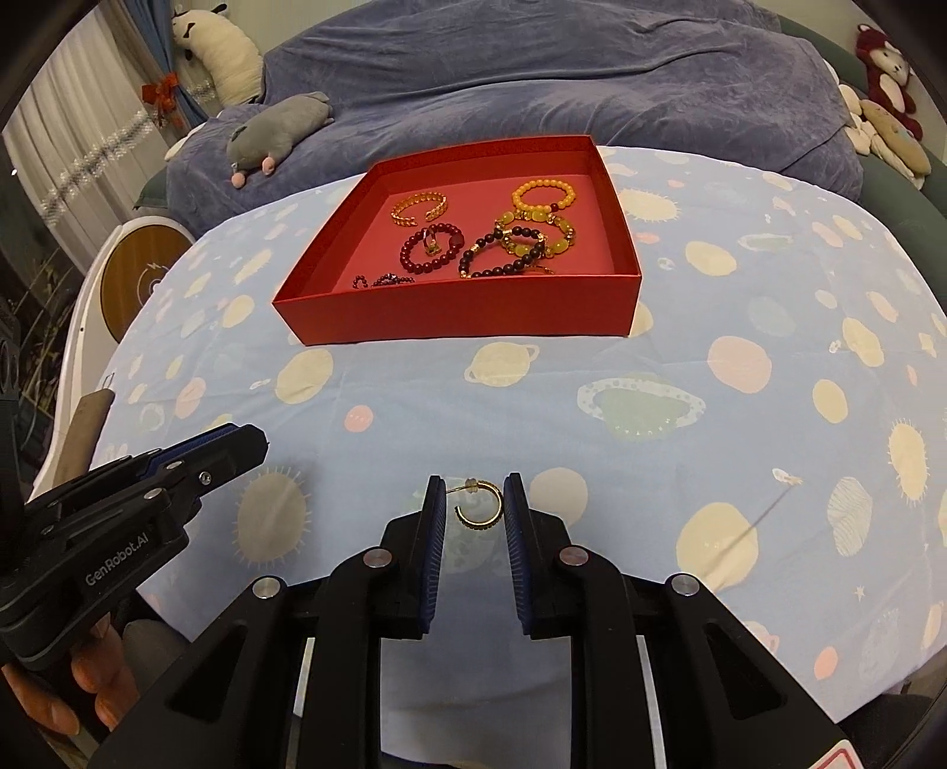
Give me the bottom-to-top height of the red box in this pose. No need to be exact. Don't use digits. forty-nine millimetres
